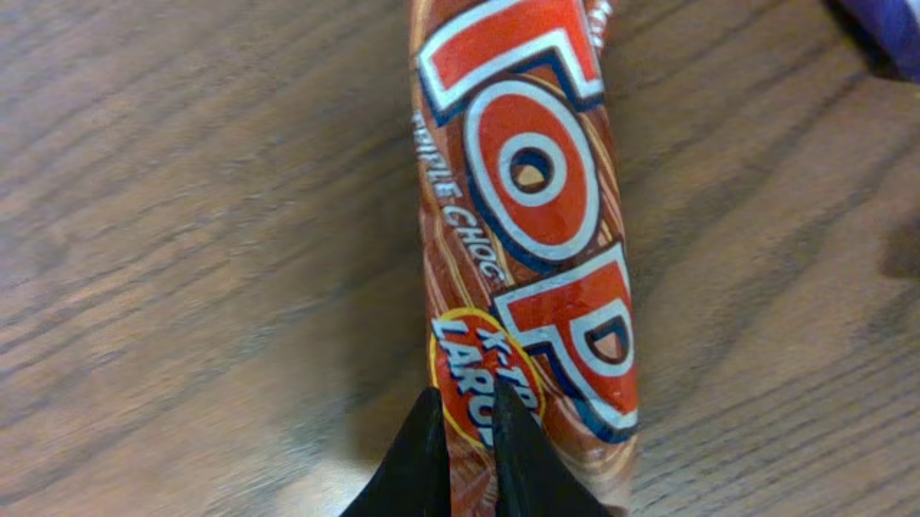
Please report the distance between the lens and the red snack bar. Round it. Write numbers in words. eight centimetres
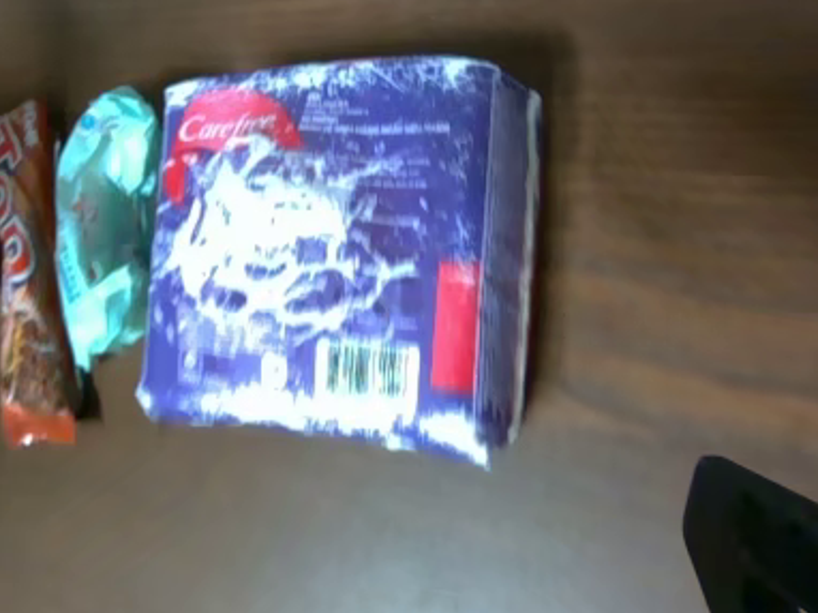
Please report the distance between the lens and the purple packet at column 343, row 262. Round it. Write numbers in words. twenty-one centimetres
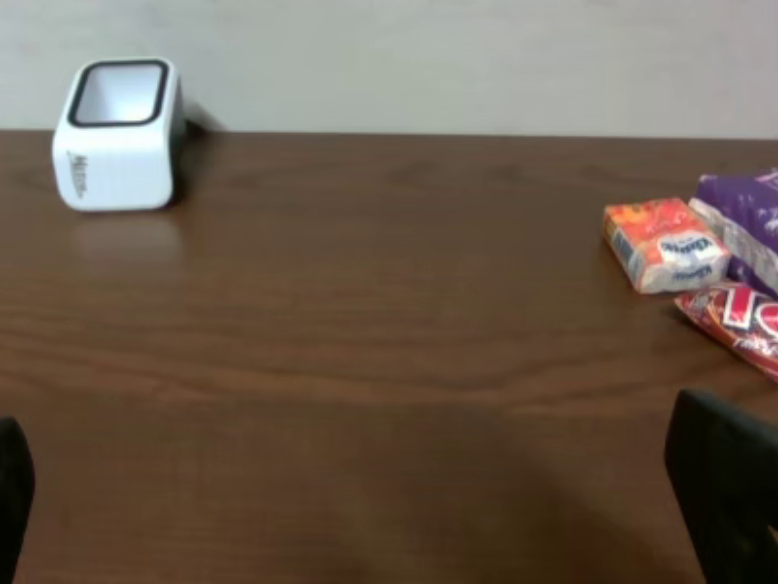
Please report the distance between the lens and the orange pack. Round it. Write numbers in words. thirty-eight centimetres
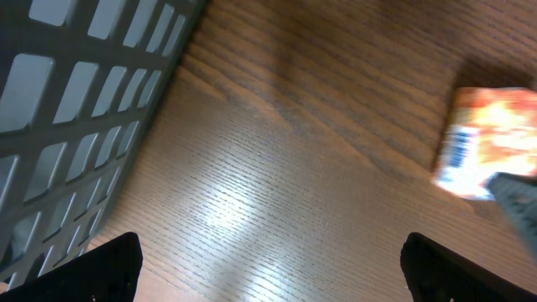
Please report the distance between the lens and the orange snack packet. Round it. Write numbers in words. eighteen centimetres
